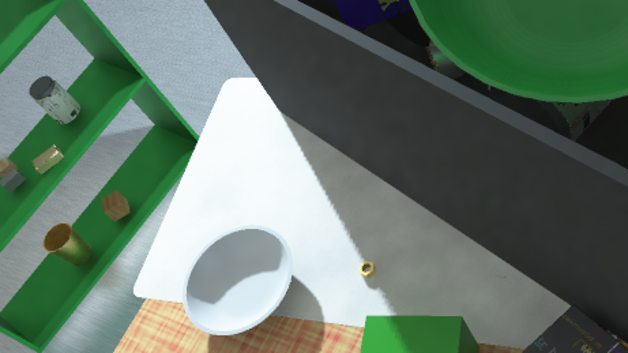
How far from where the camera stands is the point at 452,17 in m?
0.430

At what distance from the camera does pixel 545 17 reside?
1.413 ft

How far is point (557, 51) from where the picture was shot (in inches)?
16.62

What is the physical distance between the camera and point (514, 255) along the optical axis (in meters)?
0.444

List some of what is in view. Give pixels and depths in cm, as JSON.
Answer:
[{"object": "bowl", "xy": [237, 280], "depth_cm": 53.9}]

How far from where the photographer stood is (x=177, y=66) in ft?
7.385

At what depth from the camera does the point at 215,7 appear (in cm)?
52.6

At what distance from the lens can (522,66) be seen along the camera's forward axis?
1.371ft

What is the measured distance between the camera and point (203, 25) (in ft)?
7.589
